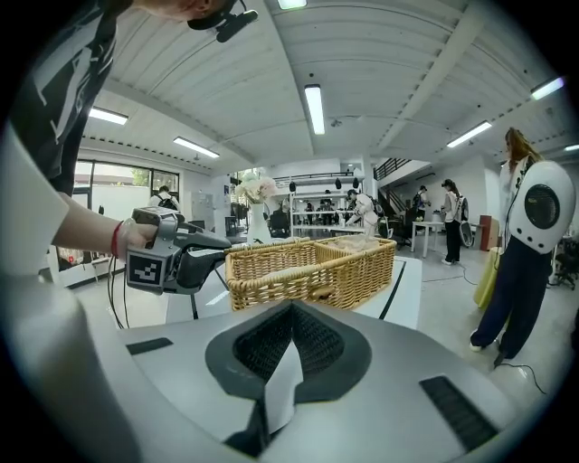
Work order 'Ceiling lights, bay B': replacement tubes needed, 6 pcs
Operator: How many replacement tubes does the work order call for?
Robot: The work order calls for 6 replacement tubes.
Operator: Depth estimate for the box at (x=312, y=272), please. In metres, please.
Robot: 0.15
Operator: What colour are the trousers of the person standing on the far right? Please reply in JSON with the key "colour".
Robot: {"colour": "dark blue"}
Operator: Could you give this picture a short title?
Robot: Wicker Basket in a Busy Workspace
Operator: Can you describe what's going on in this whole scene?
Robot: A fisheye view shows a bright indoor workspace with a white beamed ceiling and strip lights. A woven basket sits on a white table in front, with someone at the left holding a grey device beside it. Several other people stand around the room, some wearing backpack-like gear, with tables and shelving behind them.
